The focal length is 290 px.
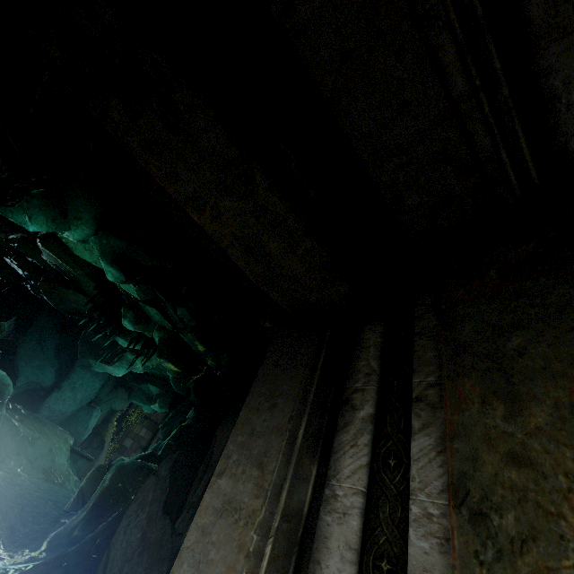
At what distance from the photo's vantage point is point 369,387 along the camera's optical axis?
1.54 metres

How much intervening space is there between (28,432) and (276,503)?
23.2 meters

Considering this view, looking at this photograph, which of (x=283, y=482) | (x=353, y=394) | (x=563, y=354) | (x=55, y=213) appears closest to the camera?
(x=563, y=354)

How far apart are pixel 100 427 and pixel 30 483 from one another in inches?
586

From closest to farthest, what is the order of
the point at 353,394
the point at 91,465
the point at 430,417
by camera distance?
the point at 430,417
the point at 353,394
the point at 91,465

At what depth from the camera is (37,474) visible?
1541cm

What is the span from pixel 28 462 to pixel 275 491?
21.7 meters

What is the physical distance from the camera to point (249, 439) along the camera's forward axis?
165 cm

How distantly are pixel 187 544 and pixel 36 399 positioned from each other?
84.4 feet

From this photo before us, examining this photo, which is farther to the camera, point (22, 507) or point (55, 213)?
point (22, 507)

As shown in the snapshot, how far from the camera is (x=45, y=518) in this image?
33.6 feet

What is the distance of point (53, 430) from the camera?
19375 millimetres

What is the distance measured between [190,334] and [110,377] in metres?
17.1

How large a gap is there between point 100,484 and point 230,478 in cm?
1367

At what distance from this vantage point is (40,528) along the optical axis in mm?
9516

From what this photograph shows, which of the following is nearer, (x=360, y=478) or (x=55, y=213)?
(x=360, y=478)

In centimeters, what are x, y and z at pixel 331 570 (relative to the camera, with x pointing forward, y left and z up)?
(107, -17, -106)

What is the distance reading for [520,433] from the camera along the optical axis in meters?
0.82

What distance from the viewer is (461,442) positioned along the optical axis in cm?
90

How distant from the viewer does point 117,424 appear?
98.4 feet

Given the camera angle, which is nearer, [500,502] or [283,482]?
[500,502]

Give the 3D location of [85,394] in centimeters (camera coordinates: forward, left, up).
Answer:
(2245, 1575, -838)

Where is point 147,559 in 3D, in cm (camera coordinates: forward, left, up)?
(382, 186, -362)
